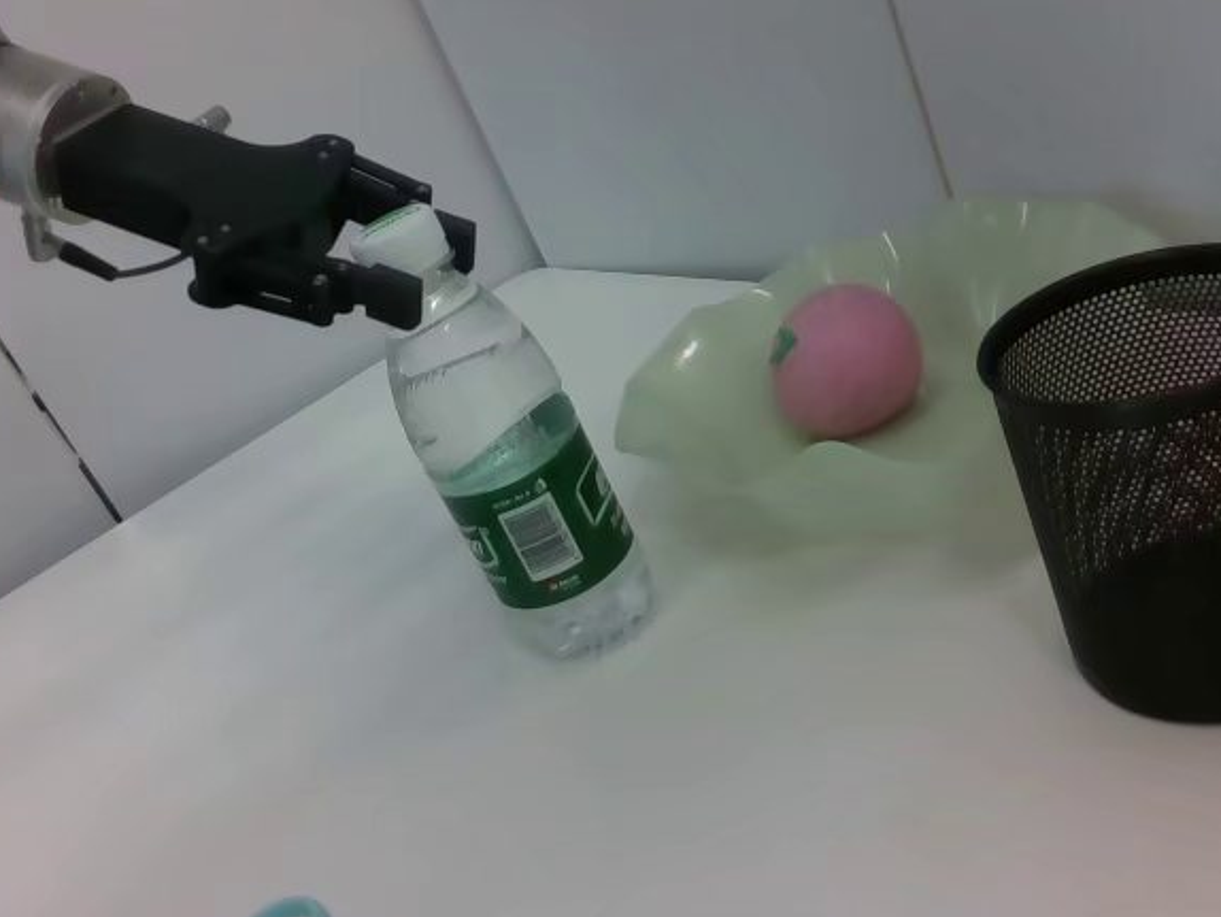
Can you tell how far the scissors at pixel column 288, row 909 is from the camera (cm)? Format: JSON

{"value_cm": 43.6}

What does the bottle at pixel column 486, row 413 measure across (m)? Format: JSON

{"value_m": 0.056}

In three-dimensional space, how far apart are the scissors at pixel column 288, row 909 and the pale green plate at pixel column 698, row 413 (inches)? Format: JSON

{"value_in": 10.5}

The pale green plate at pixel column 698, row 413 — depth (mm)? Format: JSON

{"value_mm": 573}

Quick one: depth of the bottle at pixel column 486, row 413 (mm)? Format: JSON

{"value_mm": 450}

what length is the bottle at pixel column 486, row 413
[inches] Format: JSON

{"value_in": 7.0}

